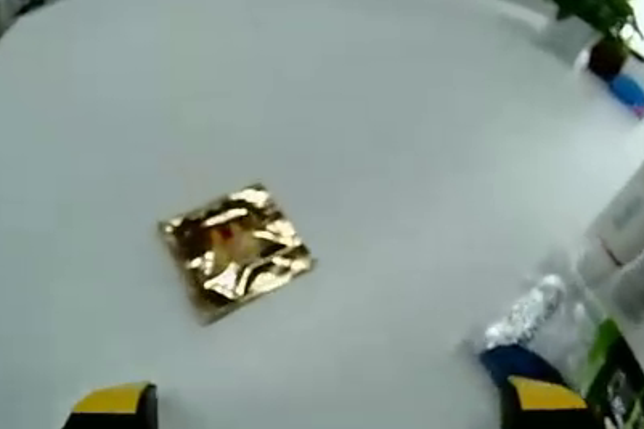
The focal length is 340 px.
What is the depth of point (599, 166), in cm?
29.4
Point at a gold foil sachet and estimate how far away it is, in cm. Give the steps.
Pixel: (235, 249)
Opposite edges: (183, 274), (289, 220)
Size in the image = √((289 - 183)² + (274 - 220)²) = 119 px
True size ≈ 6.1 cm
Distance from the camera = focal length × true size / size in the image = 340 × 6.1 / 119 = 17.4 cm
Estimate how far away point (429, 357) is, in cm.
14.6
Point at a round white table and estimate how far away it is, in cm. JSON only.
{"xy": [302, 87], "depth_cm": 26.1}
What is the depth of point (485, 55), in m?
0.413
